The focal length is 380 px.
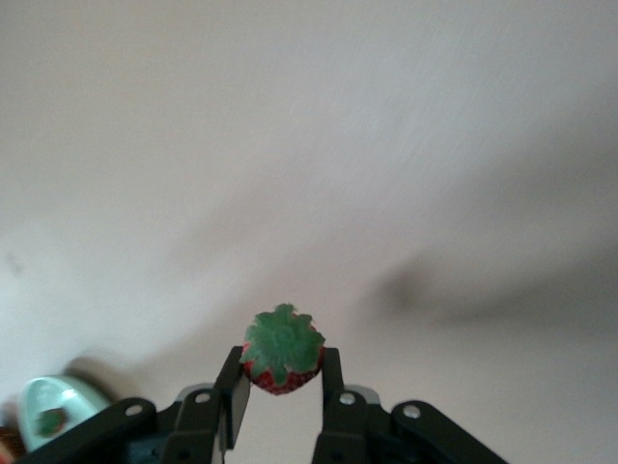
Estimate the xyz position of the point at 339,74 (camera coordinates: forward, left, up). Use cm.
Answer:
(20.8, -1.6, 8.9)

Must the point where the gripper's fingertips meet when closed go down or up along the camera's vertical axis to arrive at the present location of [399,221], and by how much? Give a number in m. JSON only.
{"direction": "up", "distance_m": 0.066}

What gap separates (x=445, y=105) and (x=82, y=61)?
0.938 feet

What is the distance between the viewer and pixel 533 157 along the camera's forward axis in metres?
0.176

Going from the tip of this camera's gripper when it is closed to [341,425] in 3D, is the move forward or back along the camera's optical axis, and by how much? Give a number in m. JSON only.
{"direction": "back", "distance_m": 0.062}

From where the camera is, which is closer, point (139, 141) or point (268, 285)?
point (268, 285)

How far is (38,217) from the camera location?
38.3 centimetres

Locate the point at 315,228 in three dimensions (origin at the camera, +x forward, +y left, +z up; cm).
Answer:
(23.8, -0.2, 0.3)

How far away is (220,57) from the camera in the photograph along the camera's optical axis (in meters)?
0.240

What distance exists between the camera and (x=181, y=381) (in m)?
0.338

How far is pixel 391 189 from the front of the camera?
0.689ft

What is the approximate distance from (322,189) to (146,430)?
159 mm

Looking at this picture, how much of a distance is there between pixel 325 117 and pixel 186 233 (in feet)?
0.476

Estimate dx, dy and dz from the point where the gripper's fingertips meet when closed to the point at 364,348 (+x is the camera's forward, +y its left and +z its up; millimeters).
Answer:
(79, -45, -15)

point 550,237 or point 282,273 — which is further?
point 282,273

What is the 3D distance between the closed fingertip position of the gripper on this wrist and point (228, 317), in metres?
0.139

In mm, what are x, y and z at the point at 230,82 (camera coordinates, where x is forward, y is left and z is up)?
(241, 53, 98)

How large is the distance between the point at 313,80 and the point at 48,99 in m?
0.262

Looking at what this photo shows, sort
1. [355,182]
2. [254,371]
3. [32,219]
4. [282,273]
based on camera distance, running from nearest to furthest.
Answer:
[254,371] < [355,182] < [282,273] < [32,219]

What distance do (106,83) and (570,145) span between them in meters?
0.315

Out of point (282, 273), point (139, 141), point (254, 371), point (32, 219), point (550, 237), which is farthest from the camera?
point (32, 219)

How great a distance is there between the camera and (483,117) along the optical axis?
0.181m

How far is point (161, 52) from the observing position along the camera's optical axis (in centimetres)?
26.0

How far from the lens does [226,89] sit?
0.244 m

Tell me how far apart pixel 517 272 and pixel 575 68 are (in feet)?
0.317

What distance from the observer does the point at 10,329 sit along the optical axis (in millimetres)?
476

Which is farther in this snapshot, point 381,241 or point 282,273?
point 282,273
